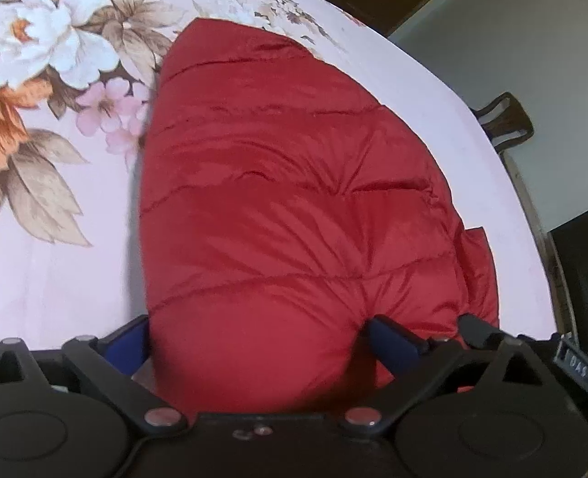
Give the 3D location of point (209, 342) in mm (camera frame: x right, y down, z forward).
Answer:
(-28, 35, 107)

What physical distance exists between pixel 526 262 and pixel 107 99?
2.450 ft

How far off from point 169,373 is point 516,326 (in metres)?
0.501

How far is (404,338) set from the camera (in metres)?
0.112

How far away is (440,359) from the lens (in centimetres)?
8.7

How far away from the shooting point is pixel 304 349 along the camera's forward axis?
113 mm

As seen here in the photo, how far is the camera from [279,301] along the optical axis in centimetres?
11.4

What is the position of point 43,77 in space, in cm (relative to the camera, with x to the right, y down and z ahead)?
(-14.4, -9.6, 14.2)

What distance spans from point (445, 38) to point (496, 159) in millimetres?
2313

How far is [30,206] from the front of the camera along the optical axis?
0.119 m

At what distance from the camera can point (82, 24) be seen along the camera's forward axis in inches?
6.88

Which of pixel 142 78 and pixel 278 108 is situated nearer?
pixel 278 108

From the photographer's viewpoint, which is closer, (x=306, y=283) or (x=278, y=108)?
(x=306, y=283)

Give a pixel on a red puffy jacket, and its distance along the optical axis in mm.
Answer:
[281,204], 132 mm

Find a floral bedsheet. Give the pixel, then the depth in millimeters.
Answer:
(22, 249), 110 millimeters

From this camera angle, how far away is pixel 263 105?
0.155 m

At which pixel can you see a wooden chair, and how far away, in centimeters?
(505, 122), 186.3 centimeters

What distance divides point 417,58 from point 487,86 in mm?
823

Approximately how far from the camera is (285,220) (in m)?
0.129

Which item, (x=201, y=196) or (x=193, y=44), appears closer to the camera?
(x=201, y=196)
